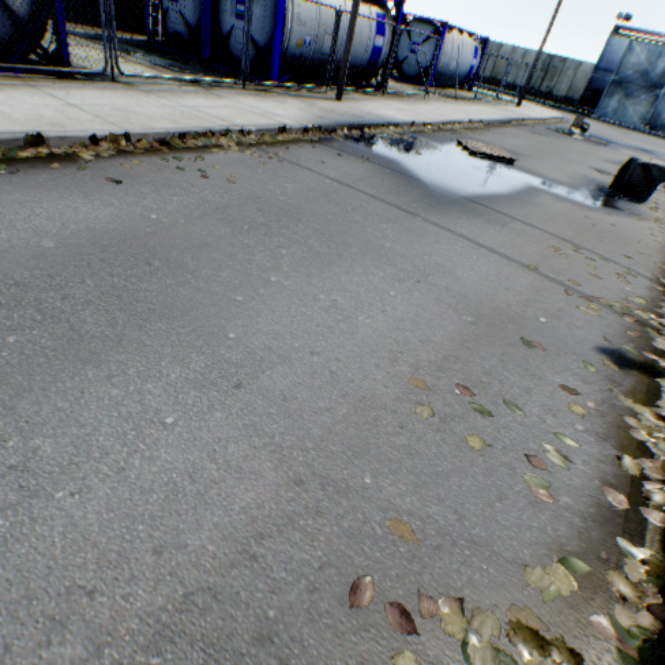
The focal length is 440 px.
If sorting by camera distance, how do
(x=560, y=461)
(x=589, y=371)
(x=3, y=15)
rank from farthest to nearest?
(x=3, y=15)
(x=589, y=371)
(x=560, y=461)

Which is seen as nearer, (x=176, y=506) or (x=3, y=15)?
(x=176, y=506)

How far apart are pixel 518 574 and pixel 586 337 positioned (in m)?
3.18

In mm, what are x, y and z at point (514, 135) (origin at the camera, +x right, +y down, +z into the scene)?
(7062, -7569, 17931)

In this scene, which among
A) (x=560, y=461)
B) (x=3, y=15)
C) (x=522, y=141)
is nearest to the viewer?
(x=560, y=461)

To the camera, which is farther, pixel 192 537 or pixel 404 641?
pixel 192 537

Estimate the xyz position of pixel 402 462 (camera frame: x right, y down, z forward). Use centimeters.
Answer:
(43, 81, 264)

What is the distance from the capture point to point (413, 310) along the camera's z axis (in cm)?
433

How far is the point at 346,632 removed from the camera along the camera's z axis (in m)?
1.77

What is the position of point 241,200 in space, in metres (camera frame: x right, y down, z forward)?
(-1.19, -1.69, 5.85)

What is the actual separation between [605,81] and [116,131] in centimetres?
4664

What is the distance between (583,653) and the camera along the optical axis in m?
1.90

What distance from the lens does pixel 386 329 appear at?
3.92m

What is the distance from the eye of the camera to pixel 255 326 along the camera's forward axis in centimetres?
354

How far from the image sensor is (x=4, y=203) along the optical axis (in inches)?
174

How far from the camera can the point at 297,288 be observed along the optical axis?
421 cm

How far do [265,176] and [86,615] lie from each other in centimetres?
637

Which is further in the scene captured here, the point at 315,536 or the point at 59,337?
the point at 59,337

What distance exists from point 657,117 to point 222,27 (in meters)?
40.2

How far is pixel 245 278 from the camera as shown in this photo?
4157 mm

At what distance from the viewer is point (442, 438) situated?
2898 mm

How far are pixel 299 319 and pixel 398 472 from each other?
1.66 meters

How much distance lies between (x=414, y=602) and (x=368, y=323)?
2.40m
